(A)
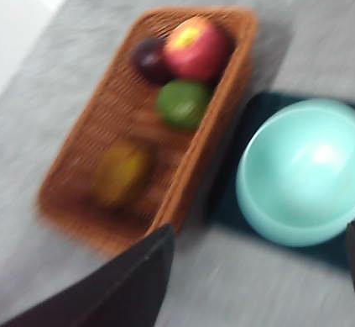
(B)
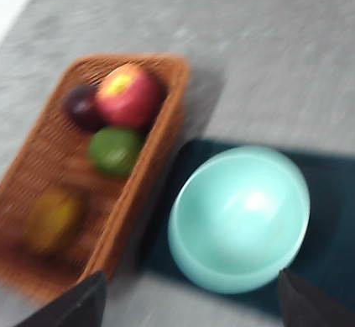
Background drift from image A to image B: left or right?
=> left
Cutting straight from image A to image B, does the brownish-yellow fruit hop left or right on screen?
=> left
